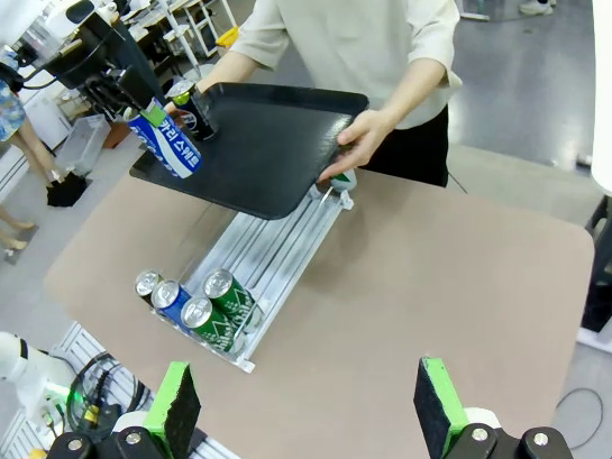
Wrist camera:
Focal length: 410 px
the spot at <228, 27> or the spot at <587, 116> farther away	The spot at <228, 27>.
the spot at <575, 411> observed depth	115.5 centimetres.
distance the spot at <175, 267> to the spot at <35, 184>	357.6 centimetres.
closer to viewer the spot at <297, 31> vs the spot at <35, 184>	The spot at <297, 31>.
